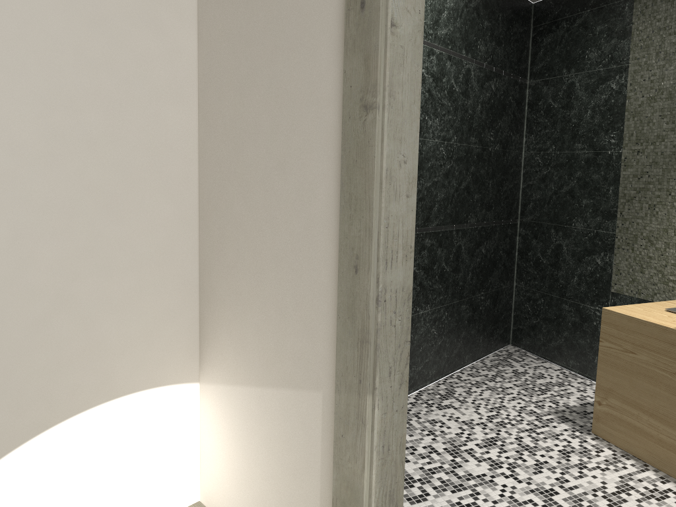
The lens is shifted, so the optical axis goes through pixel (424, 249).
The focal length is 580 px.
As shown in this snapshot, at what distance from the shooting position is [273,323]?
1.95 m

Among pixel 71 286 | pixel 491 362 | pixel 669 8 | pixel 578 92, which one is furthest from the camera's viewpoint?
pixel 491 362

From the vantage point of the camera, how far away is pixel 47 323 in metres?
1.87

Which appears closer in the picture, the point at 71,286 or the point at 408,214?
the point at 408,214

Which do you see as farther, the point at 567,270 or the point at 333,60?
the point at 567,270

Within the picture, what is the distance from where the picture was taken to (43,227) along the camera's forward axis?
183cm

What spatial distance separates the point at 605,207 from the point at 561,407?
1390mm

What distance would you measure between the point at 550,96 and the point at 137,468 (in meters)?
3.65

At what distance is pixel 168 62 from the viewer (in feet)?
6.94

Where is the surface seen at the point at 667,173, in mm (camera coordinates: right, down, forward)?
(1494, -462, 3541)

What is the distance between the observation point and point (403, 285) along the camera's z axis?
5.40 feet

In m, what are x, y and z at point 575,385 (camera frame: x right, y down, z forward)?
(1.05, 0.95, 4.02)

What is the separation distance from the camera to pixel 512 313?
194 inches

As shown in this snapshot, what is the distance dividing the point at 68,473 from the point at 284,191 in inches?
48.6

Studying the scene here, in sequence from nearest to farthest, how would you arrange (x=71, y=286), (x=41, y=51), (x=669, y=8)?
1. (x=41, y=51)
2. (x=71, y=286)
3. (x=669, y=8)

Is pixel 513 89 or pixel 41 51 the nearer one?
pixel 41 51

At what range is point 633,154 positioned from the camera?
3.77 meters

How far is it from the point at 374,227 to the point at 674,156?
103 inches

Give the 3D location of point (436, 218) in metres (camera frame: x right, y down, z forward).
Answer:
(0.08, -0.20, 3.75)

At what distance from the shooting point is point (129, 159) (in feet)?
6.68

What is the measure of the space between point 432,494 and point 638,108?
2.67 meters

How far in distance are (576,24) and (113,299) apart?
11.7 ft

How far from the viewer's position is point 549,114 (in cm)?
446
